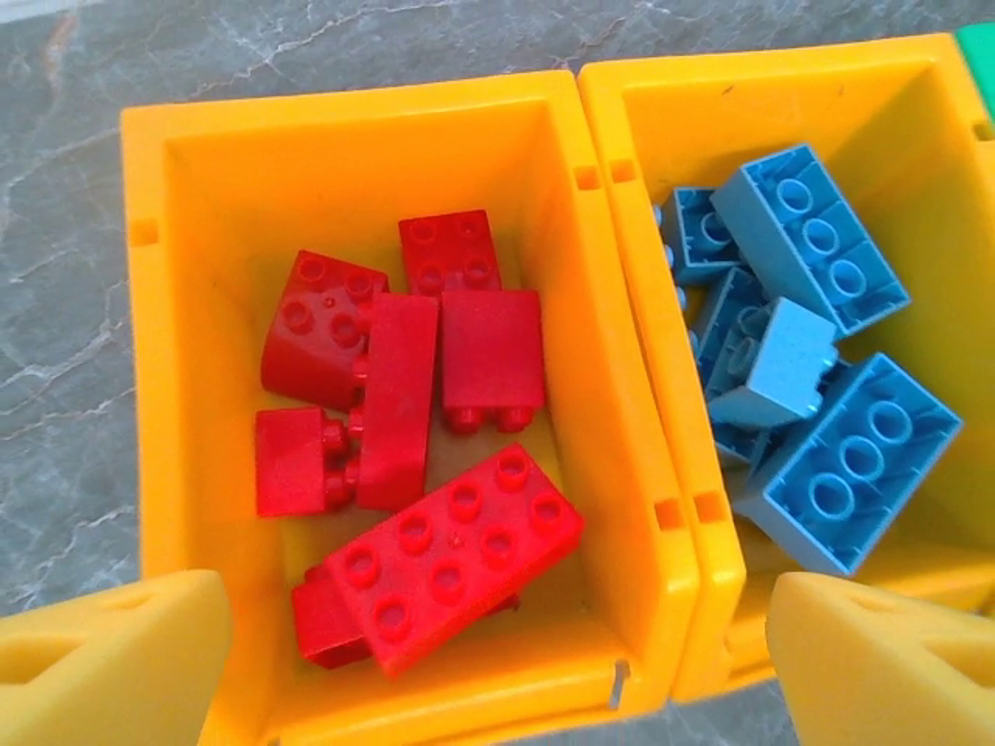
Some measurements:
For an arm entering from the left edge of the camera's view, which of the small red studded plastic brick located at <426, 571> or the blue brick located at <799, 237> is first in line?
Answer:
the small red studded plastic brick
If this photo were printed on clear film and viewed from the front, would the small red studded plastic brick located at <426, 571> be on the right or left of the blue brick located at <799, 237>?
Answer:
left
